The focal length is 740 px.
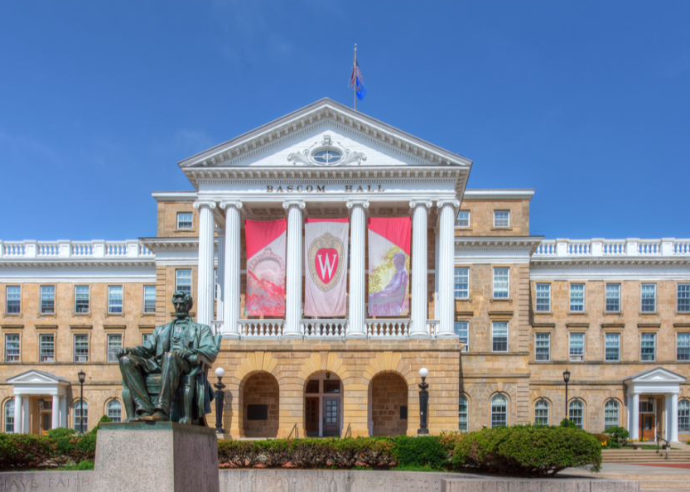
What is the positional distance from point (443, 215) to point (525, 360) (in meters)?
13.4

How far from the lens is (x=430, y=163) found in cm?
3855

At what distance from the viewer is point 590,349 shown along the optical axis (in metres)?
50.2

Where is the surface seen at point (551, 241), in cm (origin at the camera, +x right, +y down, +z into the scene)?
(1420, -32, 5160)

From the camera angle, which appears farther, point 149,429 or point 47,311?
point 47,311

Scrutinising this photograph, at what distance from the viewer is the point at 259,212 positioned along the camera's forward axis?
4115 centimetres

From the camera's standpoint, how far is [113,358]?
170ft

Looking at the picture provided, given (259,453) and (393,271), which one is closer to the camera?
(259,453)

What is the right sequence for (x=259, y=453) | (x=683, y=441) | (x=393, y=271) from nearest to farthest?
(x=259, y=453) → (x=393, y=271) → (x=683, y=441)

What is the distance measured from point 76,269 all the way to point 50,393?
28.7ft

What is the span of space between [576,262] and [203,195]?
2617cm

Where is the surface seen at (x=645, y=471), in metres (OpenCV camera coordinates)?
(9.71, 7.29, 24.32)

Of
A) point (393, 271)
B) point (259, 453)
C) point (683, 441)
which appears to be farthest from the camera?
point (683, 441)

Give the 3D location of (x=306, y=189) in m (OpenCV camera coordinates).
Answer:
(-2.02, -2.95, 38.64)

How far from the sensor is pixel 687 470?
1019 inches

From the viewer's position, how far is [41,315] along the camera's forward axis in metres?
52.0

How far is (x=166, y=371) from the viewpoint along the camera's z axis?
10576mm

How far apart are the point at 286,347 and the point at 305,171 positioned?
356 inches

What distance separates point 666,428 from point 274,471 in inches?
1517

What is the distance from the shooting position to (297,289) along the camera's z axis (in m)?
37.4

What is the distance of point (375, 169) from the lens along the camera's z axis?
38.3m

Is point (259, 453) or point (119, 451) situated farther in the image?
point (259, 453)

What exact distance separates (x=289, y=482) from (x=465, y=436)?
179 inches
